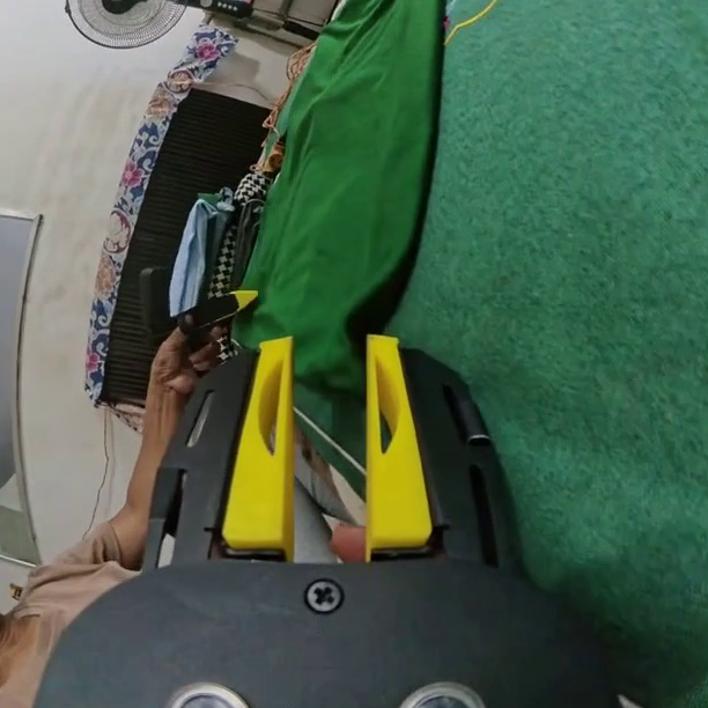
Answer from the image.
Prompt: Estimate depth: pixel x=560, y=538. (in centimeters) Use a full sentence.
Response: In this image, the depth of pixel x=560, y=538 is roughly 9.3 cm.

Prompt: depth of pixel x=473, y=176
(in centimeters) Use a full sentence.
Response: The range from the camera to pixel x=473, y=176 is 17.2 cm.

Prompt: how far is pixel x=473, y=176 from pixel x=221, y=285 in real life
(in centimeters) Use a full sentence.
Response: The segment joining pixel x=221, y=285 and pixel x=473, y=176 has a length of 85.1 cm.

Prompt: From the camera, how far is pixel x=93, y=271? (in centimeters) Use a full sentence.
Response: Pixel x=93, y=271 sits 129.6 cm from the camera.

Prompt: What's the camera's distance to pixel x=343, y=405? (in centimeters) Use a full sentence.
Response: The camera is separated from pixel x=343, y=405 by 26.3 cm.

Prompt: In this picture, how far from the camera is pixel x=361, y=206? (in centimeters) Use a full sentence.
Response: From the lens, pixel x=361, y=206 is about 27.3 cm away.

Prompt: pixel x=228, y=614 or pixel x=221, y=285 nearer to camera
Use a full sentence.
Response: Of pixel x=228, y=614 and pixel x=221, y=285, nearest the camera position is pixel x=228, y=614.

